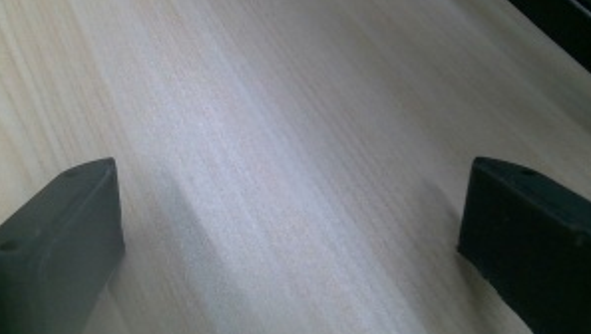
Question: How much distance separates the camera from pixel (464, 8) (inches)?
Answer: 5.6 in.

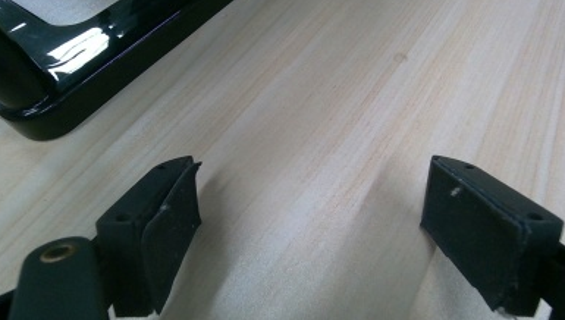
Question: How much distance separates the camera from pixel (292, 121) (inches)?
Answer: 4.9 in.

